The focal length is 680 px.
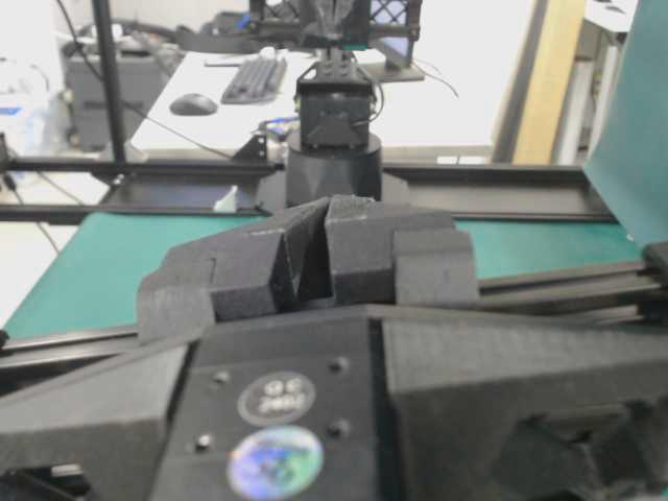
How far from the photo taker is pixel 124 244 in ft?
1.997

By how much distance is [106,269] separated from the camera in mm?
572
